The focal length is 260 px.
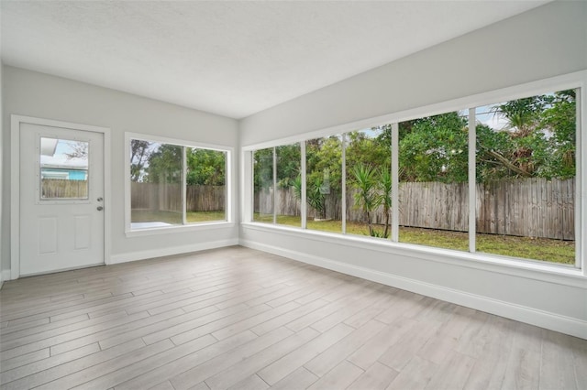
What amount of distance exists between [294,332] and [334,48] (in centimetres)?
310

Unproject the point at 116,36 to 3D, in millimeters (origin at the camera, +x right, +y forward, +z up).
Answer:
(-1929, 2846, 1739)

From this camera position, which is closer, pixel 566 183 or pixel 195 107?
pixel 566 183

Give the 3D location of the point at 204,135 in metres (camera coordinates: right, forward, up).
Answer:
(-1.89, 5.49, 1.27)

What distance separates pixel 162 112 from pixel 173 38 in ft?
7.58

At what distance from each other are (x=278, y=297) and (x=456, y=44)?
3.49m

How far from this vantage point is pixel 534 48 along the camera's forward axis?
7.98 ft

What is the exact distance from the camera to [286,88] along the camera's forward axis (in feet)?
14.1

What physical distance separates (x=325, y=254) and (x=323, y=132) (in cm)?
200

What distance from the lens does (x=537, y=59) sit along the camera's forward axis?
242 centimetres

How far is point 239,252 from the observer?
5.25 m

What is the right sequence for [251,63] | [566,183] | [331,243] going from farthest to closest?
[331,243]
[251,63]
[566,183]

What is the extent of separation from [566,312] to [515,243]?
68 centimetres

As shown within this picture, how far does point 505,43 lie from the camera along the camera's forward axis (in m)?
2.58

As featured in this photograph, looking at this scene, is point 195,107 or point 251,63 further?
point 195,107

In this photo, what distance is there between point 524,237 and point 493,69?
175 centimetres

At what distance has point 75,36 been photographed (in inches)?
112

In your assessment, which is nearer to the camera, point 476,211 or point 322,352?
point 322,352

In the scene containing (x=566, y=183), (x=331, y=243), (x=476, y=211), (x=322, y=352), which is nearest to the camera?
(x=322, y=352)

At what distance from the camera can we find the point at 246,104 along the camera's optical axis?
504 cm

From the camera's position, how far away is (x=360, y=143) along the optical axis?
391 centimetres

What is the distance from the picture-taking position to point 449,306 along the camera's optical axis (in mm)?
2803

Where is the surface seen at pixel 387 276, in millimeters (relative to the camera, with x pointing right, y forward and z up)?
(1232, 3414, -1076)
